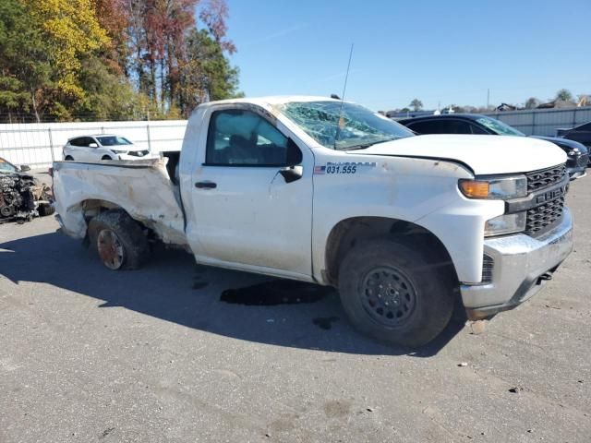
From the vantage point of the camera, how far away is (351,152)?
155 inches

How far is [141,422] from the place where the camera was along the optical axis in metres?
3.06

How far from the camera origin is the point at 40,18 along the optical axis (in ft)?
108

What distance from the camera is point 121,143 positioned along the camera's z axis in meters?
22.3

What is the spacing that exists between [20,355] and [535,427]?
12.2 ft

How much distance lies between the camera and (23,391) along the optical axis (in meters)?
3.48

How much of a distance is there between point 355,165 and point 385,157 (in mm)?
231

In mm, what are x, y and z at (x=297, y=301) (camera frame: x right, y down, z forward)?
(22, 771, 4906)

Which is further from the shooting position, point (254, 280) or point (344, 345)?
point (254, 280)

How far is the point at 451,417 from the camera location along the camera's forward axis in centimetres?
298

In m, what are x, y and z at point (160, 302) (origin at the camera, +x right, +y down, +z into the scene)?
(-1.35, 0.81, 5.07)

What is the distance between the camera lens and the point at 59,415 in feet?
10.4

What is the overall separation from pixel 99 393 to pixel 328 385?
5.03ft

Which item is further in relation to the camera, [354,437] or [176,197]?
[176,197]

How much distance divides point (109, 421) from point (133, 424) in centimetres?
16

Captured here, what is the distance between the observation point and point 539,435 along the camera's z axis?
279 centimetres

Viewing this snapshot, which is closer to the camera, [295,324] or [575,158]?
[295,324]

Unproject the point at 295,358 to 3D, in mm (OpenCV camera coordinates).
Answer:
(-3, 1019, 3777)

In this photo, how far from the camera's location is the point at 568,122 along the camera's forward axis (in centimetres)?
2723

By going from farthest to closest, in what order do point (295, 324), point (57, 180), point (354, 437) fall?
point (57, 180)
point (295, 324)
point (354, 437)

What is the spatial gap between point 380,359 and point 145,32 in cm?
4552

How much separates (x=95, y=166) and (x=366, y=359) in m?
4.05

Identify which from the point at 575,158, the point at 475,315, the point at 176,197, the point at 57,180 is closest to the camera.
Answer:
the point at 475,315
